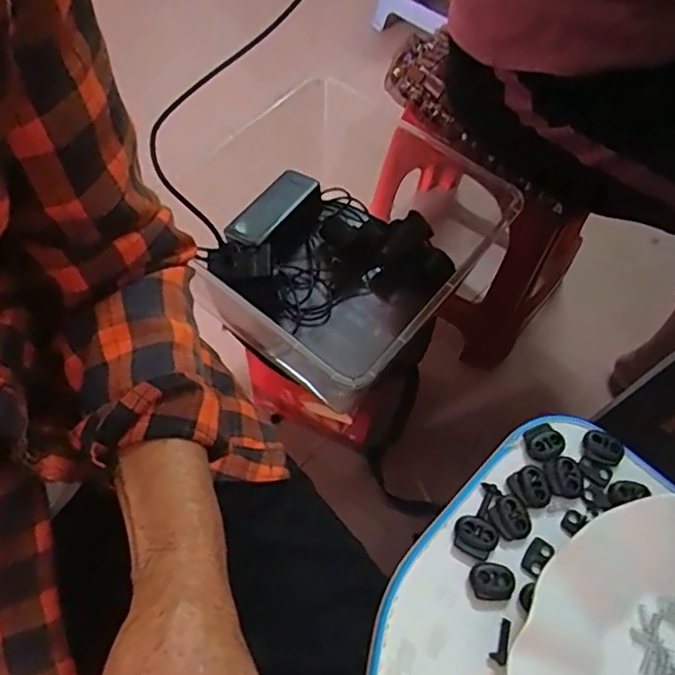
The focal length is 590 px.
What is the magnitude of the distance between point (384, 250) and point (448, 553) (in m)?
0.478

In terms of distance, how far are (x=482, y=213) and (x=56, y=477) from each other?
105.8 cm

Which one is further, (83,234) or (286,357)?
(286,357)

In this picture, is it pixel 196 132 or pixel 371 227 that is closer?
pixel 371 227

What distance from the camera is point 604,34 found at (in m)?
0.528

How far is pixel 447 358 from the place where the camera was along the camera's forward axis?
1.069m

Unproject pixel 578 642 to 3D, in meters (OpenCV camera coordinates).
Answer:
(0.108, 0.137, 0.264)

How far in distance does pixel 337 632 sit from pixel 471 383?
795 mm

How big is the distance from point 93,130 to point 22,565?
248mm

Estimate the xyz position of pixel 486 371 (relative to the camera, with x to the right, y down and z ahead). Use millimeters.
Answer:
(286, 66, 1133)

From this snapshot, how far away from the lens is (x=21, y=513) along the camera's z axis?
34.0 centimetres

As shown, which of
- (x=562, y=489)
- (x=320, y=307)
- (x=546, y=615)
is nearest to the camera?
(x=546, y=615)

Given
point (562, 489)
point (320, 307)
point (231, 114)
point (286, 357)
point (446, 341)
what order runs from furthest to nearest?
point (231, 114) > point (446, 341) > point (320, 307) > point (286, 357) > point (562, 489)

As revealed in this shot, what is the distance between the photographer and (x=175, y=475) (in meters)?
0.283

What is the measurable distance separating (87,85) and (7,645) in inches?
12.19

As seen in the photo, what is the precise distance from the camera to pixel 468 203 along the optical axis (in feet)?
4.081

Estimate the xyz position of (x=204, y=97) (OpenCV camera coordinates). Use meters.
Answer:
(-0.366, -0.659, 1.635)

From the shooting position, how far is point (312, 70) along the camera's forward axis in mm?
1459

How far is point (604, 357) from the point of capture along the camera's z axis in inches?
45.02

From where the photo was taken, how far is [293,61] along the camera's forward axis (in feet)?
4.882

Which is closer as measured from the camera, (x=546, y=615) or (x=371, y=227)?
(x=546, y=615)

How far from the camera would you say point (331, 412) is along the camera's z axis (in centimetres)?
88.6
